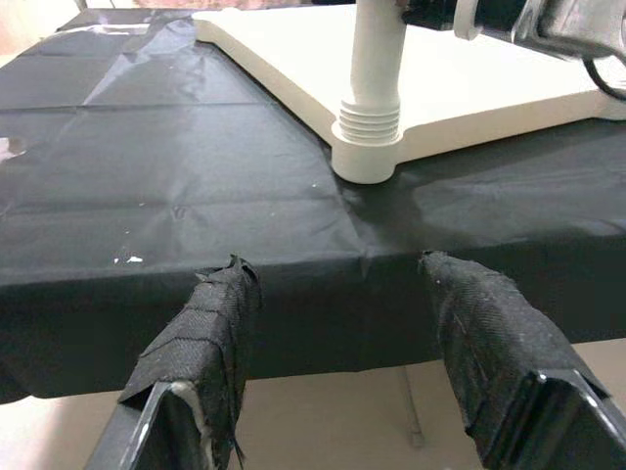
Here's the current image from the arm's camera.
Question: Estimate how far from the lens pixel (20,253) is. I need it in cm. Answer in a sentence.
Answer: The depth at pixel (20,253) is 22.6 centimeters.

Question: Estimate how far from the lens pixel (591,157) is. I need it in cm. Answer in a sentence.
Answer: The depth at pixel (591,157) is 32.4 centimeters.

Question: Estimate how far from the lens pixel (517,333) is. I need it in cm. Answer in a sentence.
Answer: The depth at pixel (517,333) is 6.8 centimeters.

